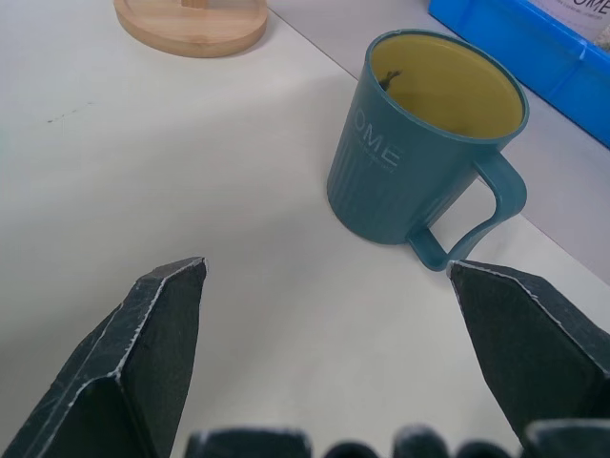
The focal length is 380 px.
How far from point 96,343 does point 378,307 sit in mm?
170

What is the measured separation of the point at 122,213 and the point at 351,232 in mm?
134

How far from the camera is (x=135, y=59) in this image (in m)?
0.28

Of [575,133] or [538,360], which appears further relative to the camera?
[575,133]

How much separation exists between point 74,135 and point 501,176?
0.24 metres

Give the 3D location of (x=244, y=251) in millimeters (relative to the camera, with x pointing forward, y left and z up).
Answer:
(212, 31, -13)

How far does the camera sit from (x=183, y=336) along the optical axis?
0.08 meters

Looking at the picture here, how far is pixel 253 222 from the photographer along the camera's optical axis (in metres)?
0.22

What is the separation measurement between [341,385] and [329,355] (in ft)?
0.05

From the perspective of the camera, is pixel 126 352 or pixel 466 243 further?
pixel 466 243

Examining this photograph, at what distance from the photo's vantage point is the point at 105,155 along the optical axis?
0.749ft

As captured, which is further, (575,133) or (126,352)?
(575,133)

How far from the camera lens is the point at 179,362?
7.7cm

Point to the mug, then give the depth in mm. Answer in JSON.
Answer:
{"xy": [422, 154], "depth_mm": 165}

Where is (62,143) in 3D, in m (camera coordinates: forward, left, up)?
(0.226, 0.145, 0.052)

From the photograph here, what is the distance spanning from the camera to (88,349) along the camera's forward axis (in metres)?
0.06

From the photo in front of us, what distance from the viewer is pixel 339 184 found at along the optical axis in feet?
0.72

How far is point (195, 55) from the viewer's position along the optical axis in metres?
0.29
